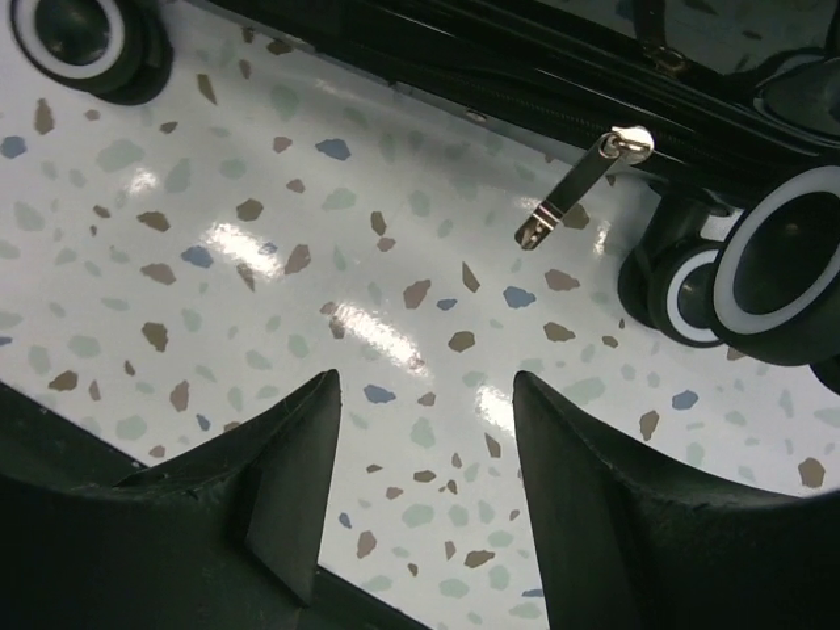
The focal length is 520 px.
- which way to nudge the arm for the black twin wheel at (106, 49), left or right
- left
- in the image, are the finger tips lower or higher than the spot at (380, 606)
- higher
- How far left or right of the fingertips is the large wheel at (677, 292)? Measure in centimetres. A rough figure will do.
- right 12 cm
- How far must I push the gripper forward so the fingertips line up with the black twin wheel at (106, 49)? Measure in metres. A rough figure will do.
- 0.17 m
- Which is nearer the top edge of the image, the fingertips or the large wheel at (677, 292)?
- the large wheel at (677, 292)
